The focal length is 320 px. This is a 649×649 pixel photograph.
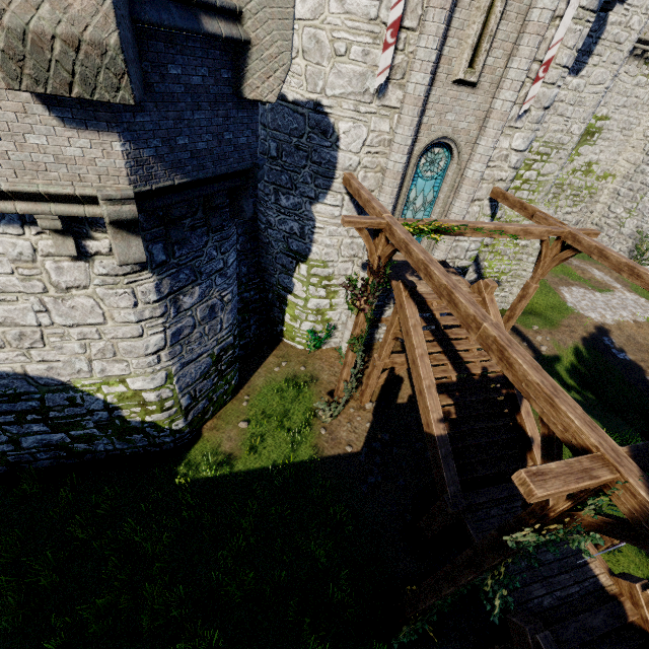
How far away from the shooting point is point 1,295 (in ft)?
20.1

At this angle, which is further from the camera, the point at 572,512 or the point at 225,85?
the point at 225,85

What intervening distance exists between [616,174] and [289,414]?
110ft

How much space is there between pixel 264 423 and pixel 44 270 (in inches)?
317

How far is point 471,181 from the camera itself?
10938 millimetres

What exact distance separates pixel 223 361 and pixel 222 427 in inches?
101

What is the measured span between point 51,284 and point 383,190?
906 cm

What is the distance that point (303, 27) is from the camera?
8570mm

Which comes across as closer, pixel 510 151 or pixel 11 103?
pixel 11 103

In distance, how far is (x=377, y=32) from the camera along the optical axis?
8180 mm

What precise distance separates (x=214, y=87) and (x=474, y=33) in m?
7.40

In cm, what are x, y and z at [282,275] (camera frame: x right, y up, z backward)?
(-173, 202, -1336)

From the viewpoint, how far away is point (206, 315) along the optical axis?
8.95 metres

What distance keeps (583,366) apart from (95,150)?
21.1 meters

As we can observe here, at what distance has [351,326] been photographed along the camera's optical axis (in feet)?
46.1

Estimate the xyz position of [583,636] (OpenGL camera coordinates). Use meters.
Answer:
(5.18, -6.24, -6.49)

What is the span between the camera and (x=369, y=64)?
28.1 feet

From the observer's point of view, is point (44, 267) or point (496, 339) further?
point (44, 267)

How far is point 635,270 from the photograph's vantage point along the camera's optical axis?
7.82 metres

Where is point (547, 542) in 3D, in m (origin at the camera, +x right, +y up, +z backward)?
(2.71, -2.65, -3.95)

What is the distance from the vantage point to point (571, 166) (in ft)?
84.9

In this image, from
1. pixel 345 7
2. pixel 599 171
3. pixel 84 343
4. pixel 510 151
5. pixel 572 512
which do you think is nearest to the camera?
pixel 572 512

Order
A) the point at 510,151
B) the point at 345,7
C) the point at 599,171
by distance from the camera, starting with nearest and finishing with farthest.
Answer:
the point at 345,7, the point at 510,151, the point at 599,171
